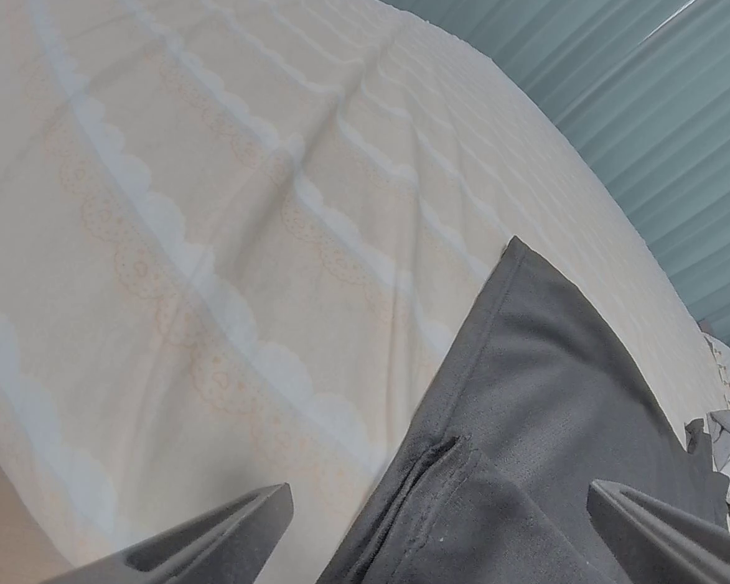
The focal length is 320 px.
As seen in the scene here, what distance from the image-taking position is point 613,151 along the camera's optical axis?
113.7 centimetres

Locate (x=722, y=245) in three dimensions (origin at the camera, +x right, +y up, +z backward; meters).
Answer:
(1.598, 0.286, -0.919)

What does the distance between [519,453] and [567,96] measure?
1.64 m

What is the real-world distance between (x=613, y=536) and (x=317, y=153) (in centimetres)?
22.3

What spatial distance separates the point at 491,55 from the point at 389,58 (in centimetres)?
137.3

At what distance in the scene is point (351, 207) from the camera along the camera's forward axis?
182mm

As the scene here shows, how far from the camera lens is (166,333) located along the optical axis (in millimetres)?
100

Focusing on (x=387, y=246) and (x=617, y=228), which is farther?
(x=617, y=228)

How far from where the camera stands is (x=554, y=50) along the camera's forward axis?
111.4cm

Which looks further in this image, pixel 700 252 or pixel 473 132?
pixel 700 252

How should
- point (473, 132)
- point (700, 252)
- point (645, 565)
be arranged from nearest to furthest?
point (645, 565), point (473, 132), point (700, 252)

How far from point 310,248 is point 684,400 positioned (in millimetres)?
612

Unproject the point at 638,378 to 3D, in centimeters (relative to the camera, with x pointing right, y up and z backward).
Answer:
(26.1, -7.9, -23.2)

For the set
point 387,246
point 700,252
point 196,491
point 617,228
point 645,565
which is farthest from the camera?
point 700,252

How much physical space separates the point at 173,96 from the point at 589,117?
63.68 inches

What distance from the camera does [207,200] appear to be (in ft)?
0.45

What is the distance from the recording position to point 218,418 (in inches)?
3.80

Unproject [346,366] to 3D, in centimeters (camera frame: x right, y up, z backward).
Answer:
(-0.8, -3.0, -12.9)

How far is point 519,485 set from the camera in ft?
0.41

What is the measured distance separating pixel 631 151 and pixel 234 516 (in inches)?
67.37

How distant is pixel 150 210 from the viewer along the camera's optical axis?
4.67 inches

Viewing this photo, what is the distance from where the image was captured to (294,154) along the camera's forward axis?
16.8 cm
